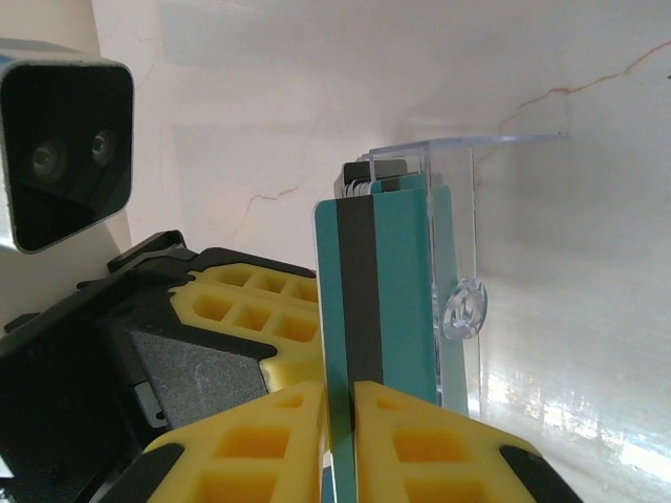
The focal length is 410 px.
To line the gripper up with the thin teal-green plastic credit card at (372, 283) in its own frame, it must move 2.3 centimeters up.
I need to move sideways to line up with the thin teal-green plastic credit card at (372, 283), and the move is 0.8 centimeters right.
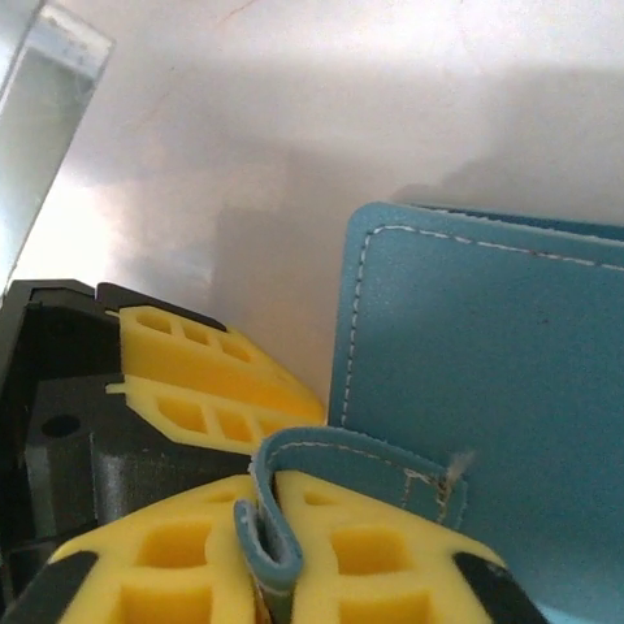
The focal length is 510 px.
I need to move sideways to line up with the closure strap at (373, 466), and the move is 2.0 centimeters right.
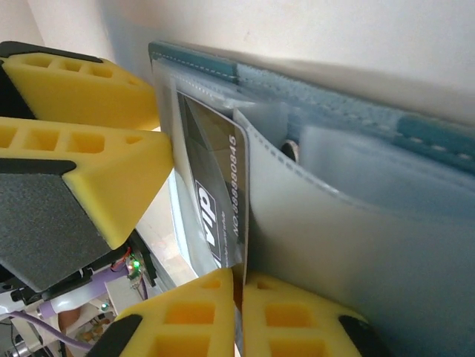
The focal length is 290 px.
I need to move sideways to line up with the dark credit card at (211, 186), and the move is 0.9 centimeters left.
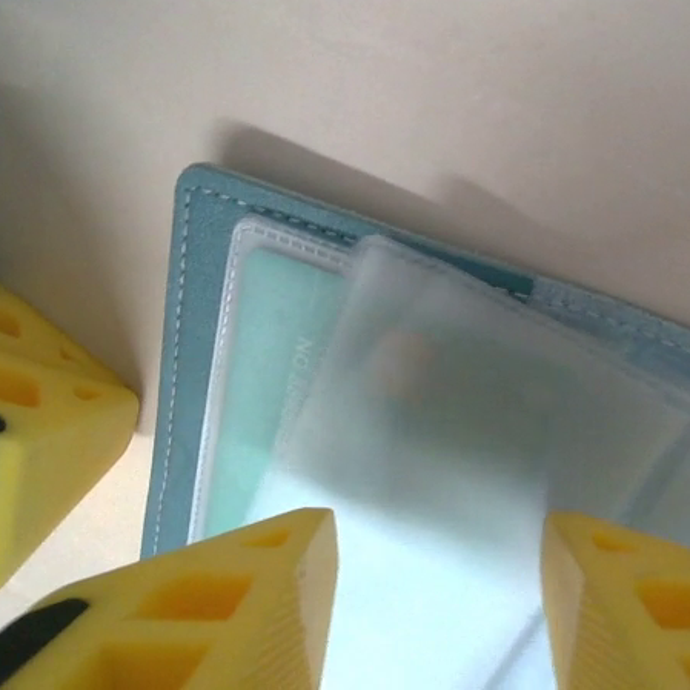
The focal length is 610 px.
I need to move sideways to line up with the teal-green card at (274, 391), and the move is 3.0 centimeters left.
